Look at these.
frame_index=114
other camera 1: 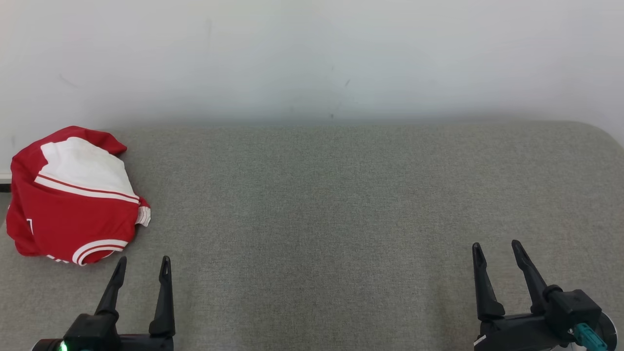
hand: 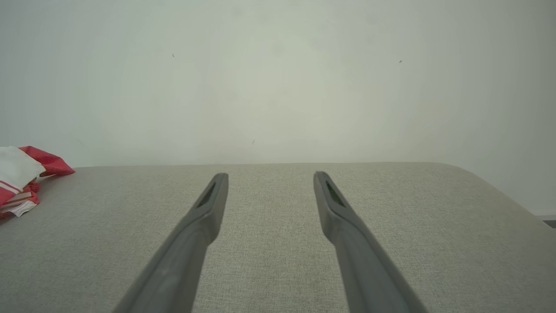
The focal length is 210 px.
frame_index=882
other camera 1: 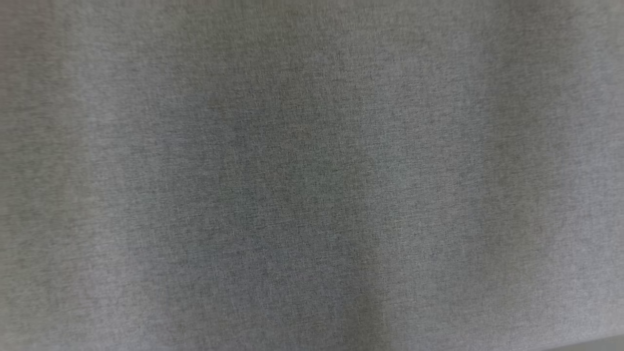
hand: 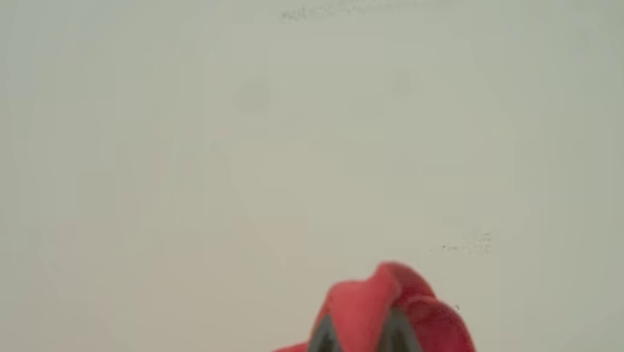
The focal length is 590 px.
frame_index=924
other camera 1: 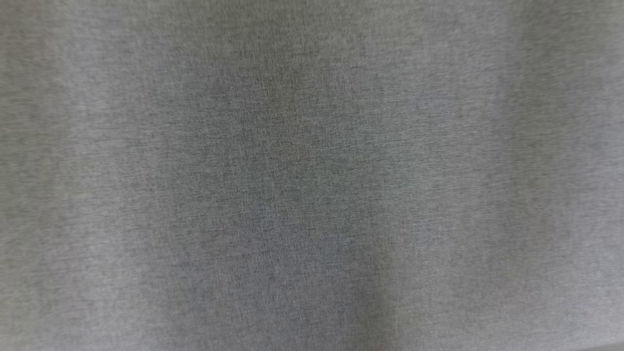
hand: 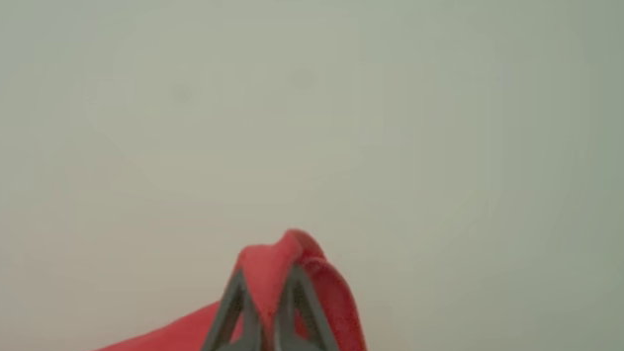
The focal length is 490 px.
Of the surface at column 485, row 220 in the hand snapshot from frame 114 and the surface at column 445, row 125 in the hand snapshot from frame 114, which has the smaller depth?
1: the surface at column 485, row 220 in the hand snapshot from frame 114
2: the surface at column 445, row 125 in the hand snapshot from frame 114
1: the surface at column 485, row 220 in the hand snapshot from frame 114
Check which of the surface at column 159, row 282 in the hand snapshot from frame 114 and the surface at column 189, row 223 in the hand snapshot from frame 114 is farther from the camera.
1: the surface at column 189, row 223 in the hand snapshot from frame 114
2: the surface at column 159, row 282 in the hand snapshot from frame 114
1: the surface at column 189, row 223 in the hand snapshot from frame 114
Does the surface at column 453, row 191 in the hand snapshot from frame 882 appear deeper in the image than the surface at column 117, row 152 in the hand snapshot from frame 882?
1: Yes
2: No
2: No
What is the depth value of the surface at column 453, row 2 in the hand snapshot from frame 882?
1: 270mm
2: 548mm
1: 270mm
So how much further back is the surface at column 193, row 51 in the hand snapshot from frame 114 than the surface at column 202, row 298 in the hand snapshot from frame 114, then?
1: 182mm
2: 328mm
2: 328mm
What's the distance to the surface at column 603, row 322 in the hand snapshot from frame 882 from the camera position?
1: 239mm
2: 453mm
1: 239mm
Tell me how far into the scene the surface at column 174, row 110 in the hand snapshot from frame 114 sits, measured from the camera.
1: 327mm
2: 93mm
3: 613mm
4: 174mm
3: 613mm
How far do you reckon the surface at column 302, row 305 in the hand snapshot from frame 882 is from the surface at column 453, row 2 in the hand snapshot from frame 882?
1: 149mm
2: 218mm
1: 149mm
